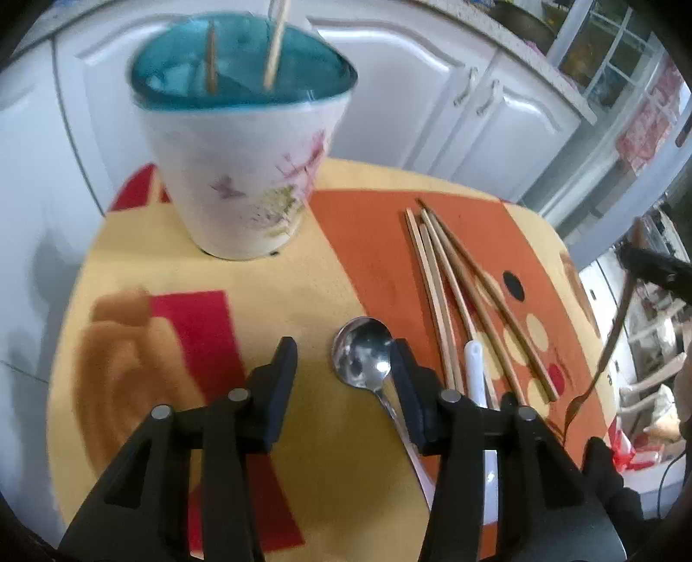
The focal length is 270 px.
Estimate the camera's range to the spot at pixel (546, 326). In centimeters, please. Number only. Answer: 21.4
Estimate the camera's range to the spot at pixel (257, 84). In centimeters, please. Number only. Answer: 13.5
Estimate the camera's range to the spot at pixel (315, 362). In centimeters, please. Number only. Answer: 14.9
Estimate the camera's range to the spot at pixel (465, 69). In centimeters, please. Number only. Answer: 37.2
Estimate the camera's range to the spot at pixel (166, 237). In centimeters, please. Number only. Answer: 16.5
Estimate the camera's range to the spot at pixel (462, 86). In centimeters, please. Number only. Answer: 40.9
